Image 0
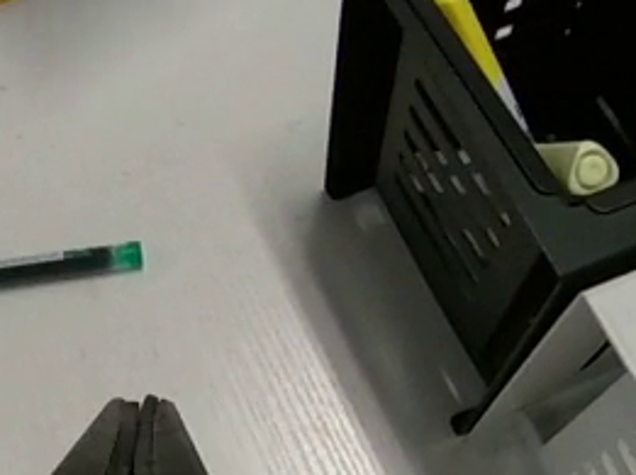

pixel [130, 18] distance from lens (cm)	40.7
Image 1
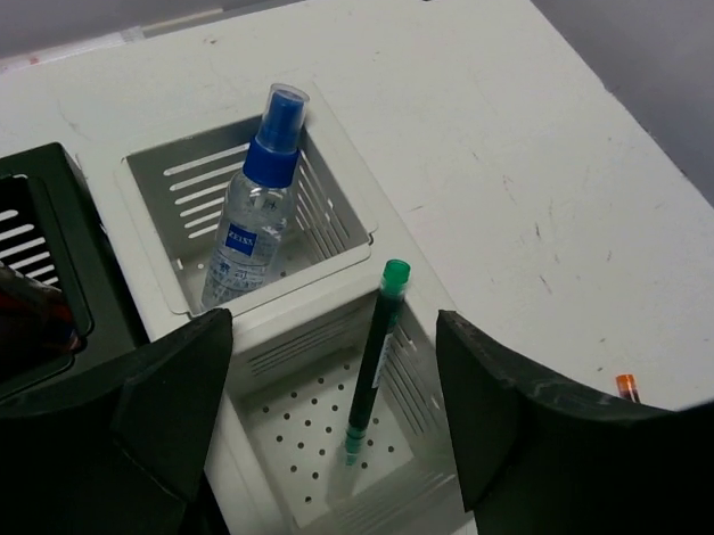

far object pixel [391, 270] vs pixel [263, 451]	pixel [263, 451]
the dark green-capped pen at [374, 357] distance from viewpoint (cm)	18.6
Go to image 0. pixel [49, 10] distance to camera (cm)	40.8
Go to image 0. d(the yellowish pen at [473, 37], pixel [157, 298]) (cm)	15.1
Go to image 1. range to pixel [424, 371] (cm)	18.6
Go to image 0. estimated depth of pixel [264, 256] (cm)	35.8
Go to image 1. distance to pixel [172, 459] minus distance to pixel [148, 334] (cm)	-5.2
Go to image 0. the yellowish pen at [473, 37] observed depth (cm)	26.4
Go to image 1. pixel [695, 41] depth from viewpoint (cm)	39.5
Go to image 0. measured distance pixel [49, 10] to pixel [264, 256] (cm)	15.0
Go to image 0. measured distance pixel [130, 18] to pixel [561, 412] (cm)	23.8
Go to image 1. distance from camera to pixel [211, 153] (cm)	19.9
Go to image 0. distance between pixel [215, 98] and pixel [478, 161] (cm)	16.7
